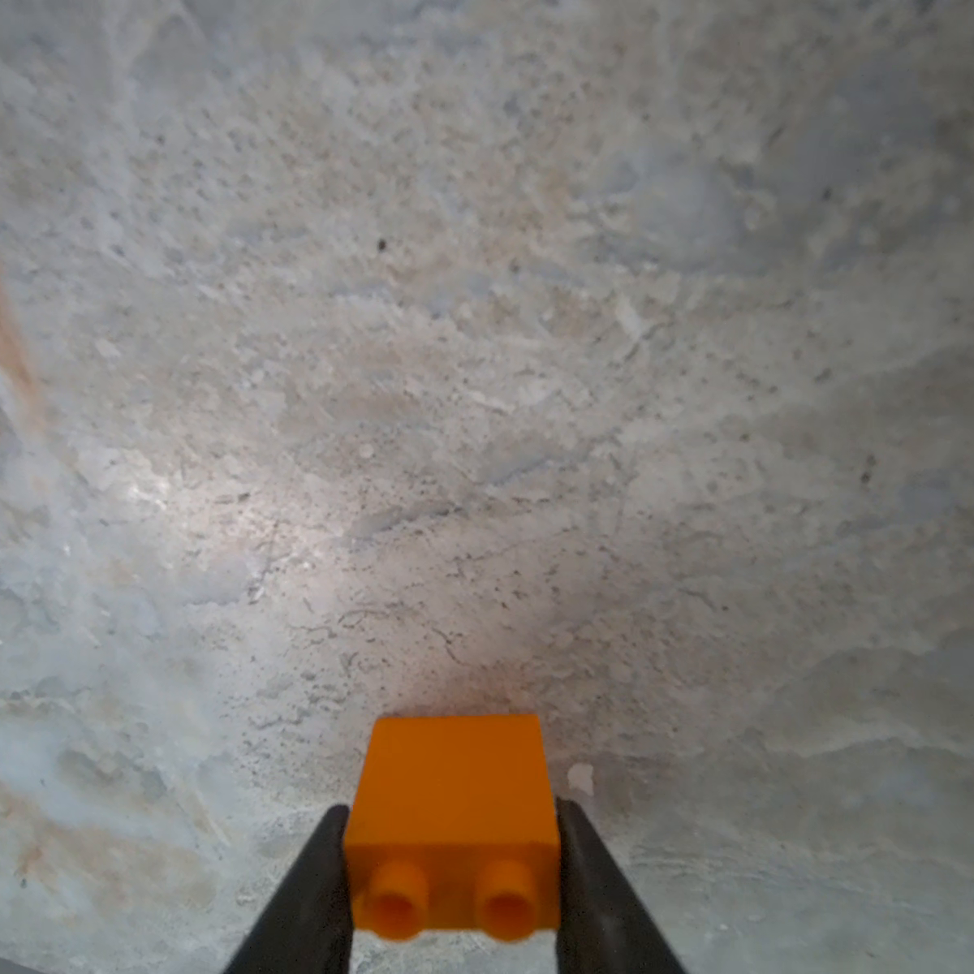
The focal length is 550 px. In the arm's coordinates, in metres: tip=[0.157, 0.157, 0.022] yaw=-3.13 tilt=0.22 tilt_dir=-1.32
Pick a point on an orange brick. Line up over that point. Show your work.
Orange brick: at (454, 784)
Where the gripper would land: (449, 829)
Gap right in the image ≈ 0.001 m
Gap up in the image ≈ 0.011 m
Image right, in the arm's axes = (cos(yaw), sin(yaw)) = (cos(-3.13), sin(-3.13)) = (-1.000, -0.012)
Image up, in the arm's axes = (-sin(yaw), cos(yaw)) = (0.012, -1.000)
Move = gap right · image right + gap up · image up = 0.001 · (-1.000, -0.012) + 0.011 · (0.012, -1.000) = (-0.001, -0.011) m
Target = tip + move = (0.157, 0.157) + (-0.001, -0.011) = (0.156, 0.146) m
Distance to move = √((-0.001)² + (-0.011)²) = 0.011 m
Lined up before the move (within 0.02 m)? 0.011 < 0.02, so yes
